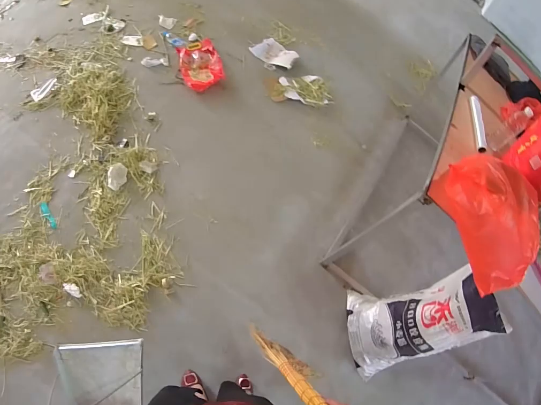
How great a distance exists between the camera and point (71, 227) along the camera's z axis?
51.98 inches

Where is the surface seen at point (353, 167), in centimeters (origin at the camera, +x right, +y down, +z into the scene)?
(47.4, -19.6, 181.4)

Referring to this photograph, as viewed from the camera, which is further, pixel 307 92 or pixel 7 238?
pixel 307 92

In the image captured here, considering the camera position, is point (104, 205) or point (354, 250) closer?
point (104, 205)

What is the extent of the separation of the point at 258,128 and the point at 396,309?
3.798ft

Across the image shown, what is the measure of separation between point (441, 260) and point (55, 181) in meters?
2.17

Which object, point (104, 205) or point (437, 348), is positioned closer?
point (437, 348)

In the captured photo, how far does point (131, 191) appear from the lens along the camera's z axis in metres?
1.47

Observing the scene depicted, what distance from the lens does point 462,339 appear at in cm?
102.6

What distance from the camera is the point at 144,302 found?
4.222 feet

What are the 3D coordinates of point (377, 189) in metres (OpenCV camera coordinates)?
(0.606, -0.073, 1.797)

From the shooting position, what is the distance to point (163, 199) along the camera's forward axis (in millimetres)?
1493

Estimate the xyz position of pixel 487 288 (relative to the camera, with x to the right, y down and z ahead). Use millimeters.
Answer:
(585, 217, 710)

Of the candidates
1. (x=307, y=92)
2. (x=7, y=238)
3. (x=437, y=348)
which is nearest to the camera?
(x=437, y=348)

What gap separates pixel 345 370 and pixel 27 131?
209.9 cm

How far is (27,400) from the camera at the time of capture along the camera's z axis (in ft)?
3.12

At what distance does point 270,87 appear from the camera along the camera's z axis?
6.264ft

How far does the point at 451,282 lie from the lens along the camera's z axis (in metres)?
1.10

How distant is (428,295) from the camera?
1141 millimetres

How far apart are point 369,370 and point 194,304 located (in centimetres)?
88.0

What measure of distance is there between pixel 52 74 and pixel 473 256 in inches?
89.66

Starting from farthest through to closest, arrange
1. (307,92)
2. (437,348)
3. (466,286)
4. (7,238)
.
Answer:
(307,92) > (7,238) > (437,348) > (466,286)

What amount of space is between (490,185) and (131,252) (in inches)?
54.59
